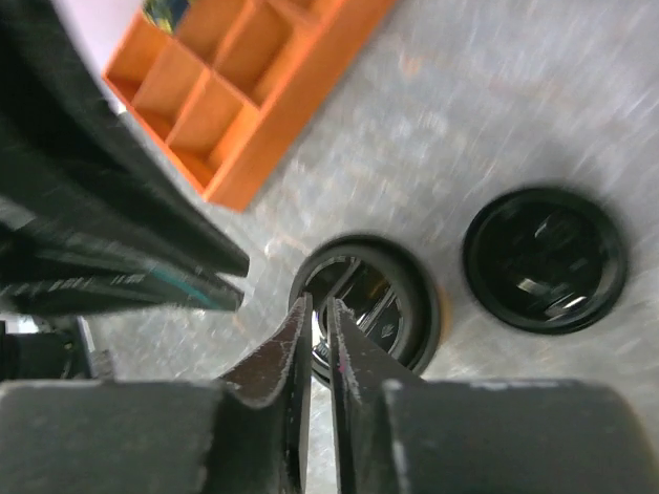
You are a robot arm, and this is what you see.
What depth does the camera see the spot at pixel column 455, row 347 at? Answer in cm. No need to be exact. It's about 28 centimeters away.
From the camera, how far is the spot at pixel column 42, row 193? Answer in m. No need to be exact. I'd say 0.11 meters.
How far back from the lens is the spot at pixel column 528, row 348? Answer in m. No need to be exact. 0.26 meters from the camera.
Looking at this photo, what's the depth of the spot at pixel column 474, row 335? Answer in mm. It's roughly 280 millimeters from the lens.
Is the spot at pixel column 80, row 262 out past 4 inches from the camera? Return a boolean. True
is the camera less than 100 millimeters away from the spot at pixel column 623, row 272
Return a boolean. False
